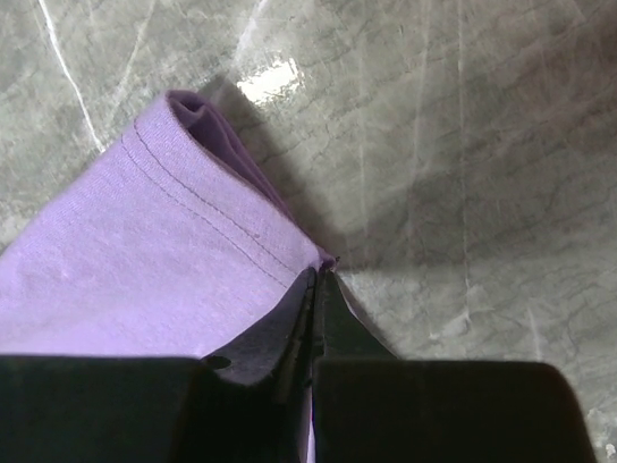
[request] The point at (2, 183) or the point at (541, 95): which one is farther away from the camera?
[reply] point at (2, 183)
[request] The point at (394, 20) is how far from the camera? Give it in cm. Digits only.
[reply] 12.2
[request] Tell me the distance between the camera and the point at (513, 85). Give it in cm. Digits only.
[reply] 12.3
